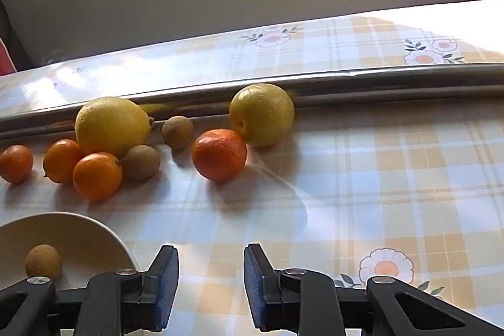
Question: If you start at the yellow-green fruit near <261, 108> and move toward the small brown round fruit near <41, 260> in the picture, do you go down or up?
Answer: down

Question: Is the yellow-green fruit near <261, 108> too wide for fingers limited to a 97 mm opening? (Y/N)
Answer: N

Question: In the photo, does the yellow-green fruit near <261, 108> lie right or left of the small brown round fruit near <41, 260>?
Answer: right

